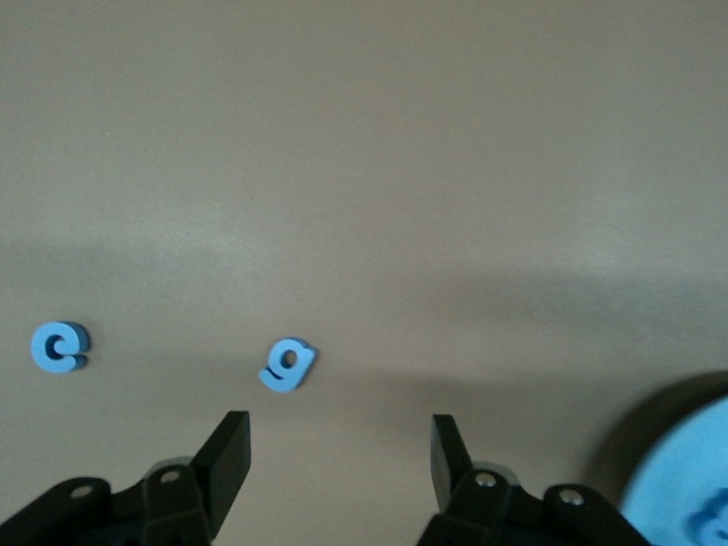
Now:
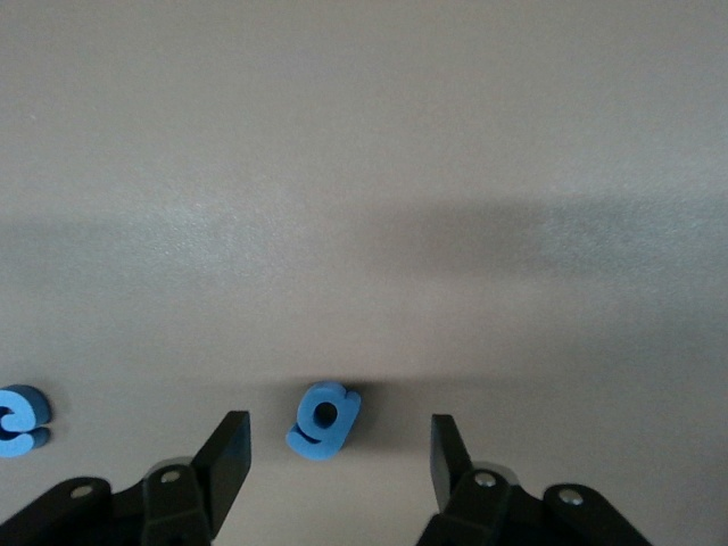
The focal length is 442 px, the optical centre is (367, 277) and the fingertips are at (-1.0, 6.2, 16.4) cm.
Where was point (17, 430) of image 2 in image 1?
[64, 353]
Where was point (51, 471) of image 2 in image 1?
[84, 388]
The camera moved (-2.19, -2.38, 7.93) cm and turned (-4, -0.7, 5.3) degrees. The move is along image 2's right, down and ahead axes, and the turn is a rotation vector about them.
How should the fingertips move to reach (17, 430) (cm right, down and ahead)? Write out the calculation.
In image 1: (64, 353)
Lens distortion: small
With the camera's turn undone = (64, 353) rotated by (4, 0.7, -5.3) degrees = (82, 348)
Disparity in y = 348 − 430 = -82 px
Pixels from centre = 348 − 277 = 71 px
Depth = (focal length × move down − pixels from centre × move ahead) / disparity = (442 × (-2.38) − 71 × 7.93) / (-82) = (-1051.96 − 563.03) / (-82) = -1614.99 / (-82) = 19.7 cm
Right of the camera ≈ -15.8 cm
Down from the camera ≈ 6.8 cm
From the fingertips = (right, down, depth) − fingertips = (-15.8, 6.8, 19.7) − (-1.0, 6.2, 16.4) = (-14.8, 0.6, 3.3) cm
Between the fingers? no
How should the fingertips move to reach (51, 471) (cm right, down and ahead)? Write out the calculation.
In image 1: (84, 388)
Lens distortion: small
With the camera's turn undone = (84, 388) rotated by (4, 0.7, -5.3) degrees = (106, 380)
Disparity in y = 380 − 471 = -91 px
Pixels from centre = 380 − 277 = 103 px
Depth = (focal length × move down − pixels from centre × move ahead) / disparity = (442 × (-2.38) − 103 × 7.93) / (-91) = (-1051.96 − 816.79) / (-91) = -1868.75 / (-91) = 20.5 cm
Right of the camera ≈ -14.8 cm
Down from the camera ≈ 9.1 cm
From the fingertips = (right, down, depth) − fingertips = (-14.8, 9.1, 20.5) − (-1.0, 6.2, 16.4) = (-13.8, 2.9, 4.1) cm
Between the fingers? no
